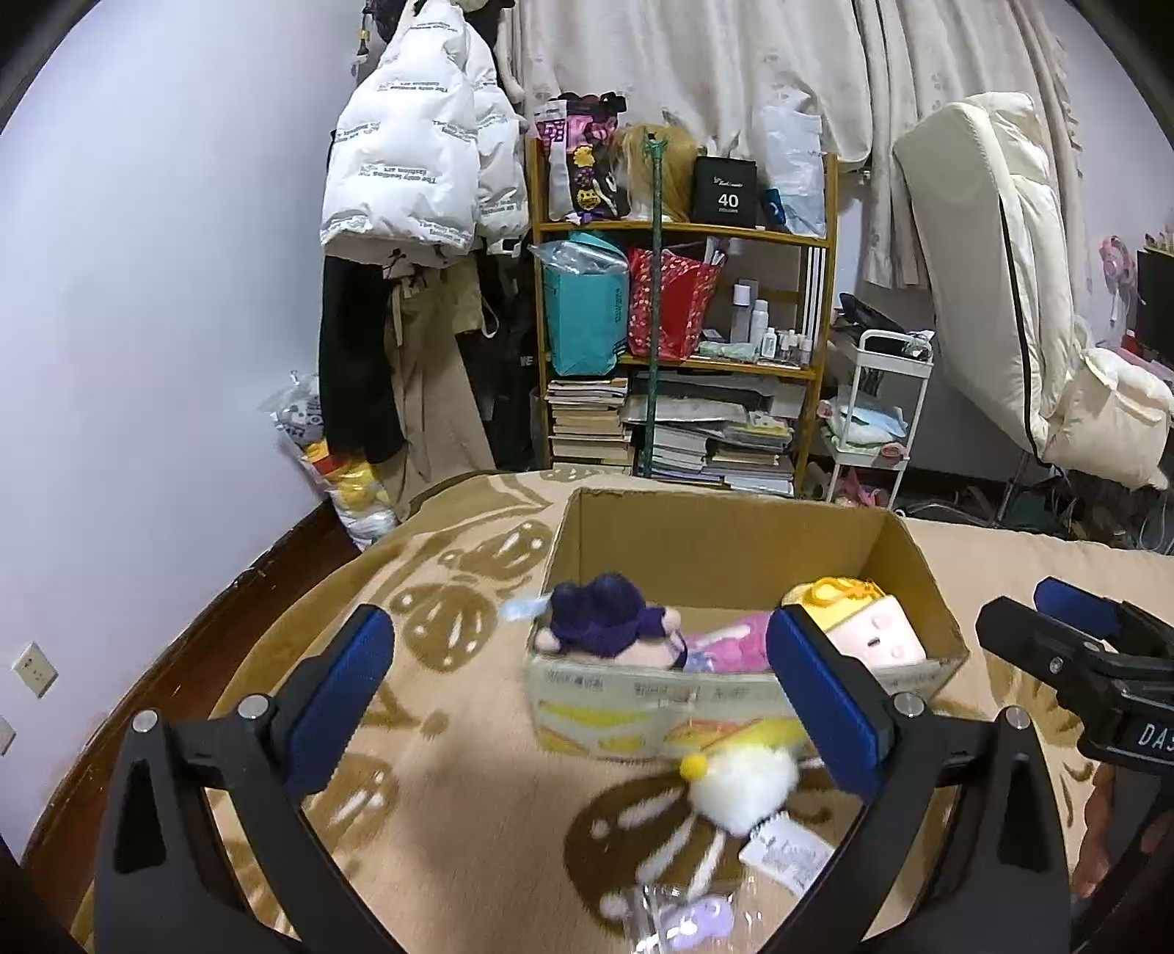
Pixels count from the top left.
Operator: Taking x as the pixel column, increasing rightward, which object would argmin over x return: the dark purple plush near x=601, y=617 or the white cart?
Robot: the dark purple plush
Operator: Which side edge of the image is the white cart close to, left or right?
Robot: right
